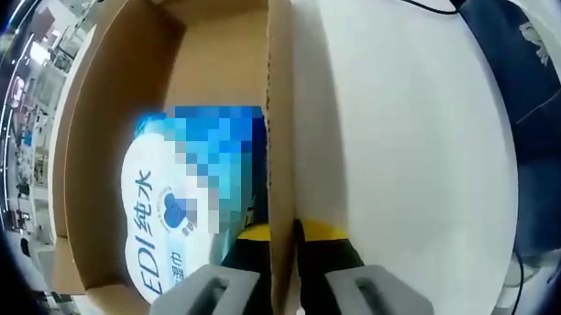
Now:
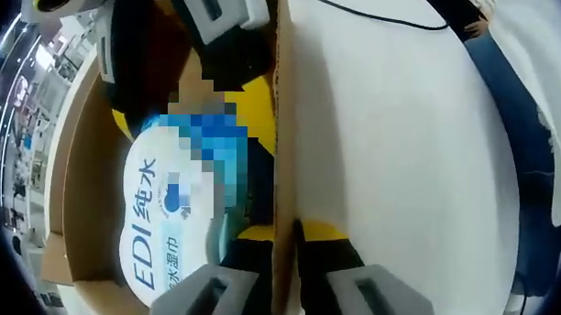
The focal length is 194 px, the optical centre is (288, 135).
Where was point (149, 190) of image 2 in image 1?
[148, 203]
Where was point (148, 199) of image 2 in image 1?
[148, 212]
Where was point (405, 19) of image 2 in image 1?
out of view
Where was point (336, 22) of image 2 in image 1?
[339, 2]
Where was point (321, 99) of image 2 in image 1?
[323, 89]
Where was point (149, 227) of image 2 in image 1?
[152, 240]
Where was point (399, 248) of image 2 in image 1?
[400, 246]
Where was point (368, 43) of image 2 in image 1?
[373, 26]
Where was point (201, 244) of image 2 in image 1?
[204, 259]
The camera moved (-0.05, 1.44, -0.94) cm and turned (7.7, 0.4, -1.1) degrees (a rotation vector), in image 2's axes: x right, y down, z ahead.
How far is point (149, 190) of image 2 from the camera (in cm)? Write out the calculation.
Same point in image 1: (148, 203)
Lens distortion: too large to triangulate
Estimated depth: about 7.8 cm
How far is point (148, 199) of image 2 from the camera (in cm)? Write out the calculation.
Same point in image 1: (148, 212)
Lens distortion: too large to triangulate
Estimated depth: about 7.6 cm
